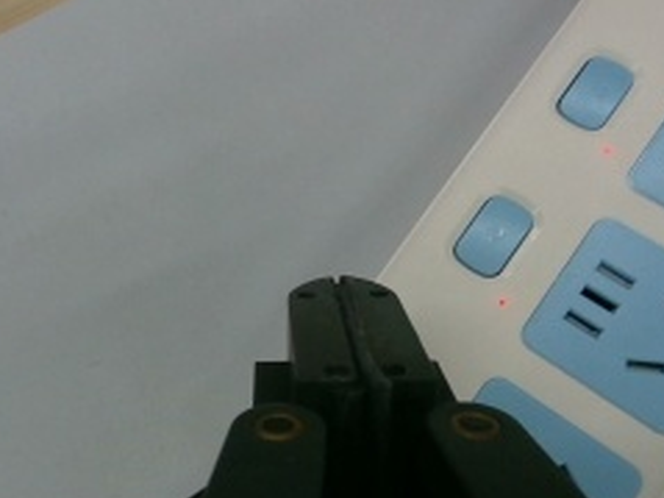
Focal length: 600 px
Looking at this photo, what's the depth of the blue switch at column 601, row 84? -> 5.4 inches.
Looking at this photo, what's the depth of the power strip at column 598, row 268? -> 5.0 inches.
I'm about to grab the blue switch at column 601, row 84. How wide is it? -> 0.4 inches.
Estimate the true distance between the blue switch at column 601, row 84 and the power strip at column 598, row 268. -> 1.7 inches.
